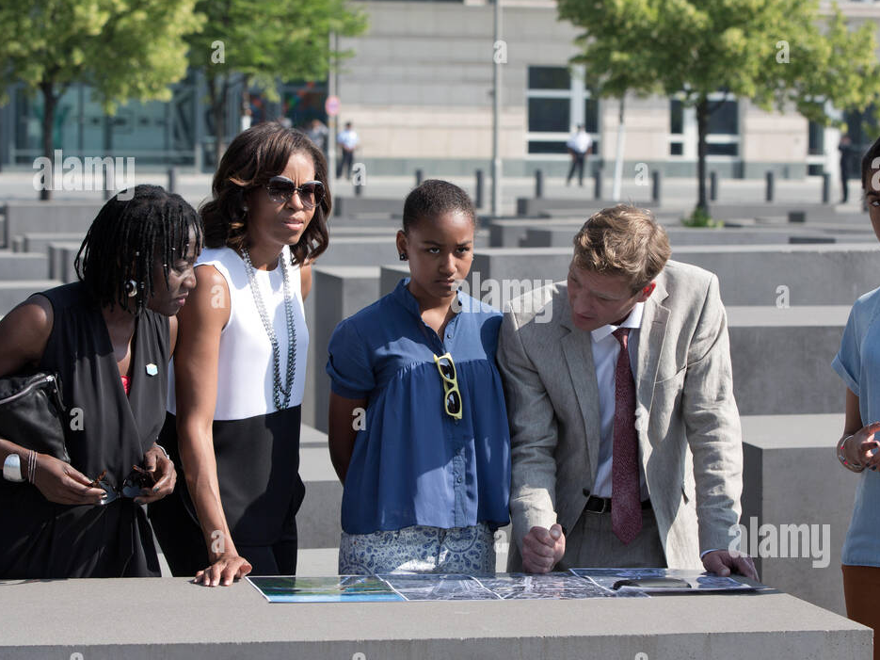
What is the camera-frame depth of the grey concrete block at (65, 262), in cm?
1327.3
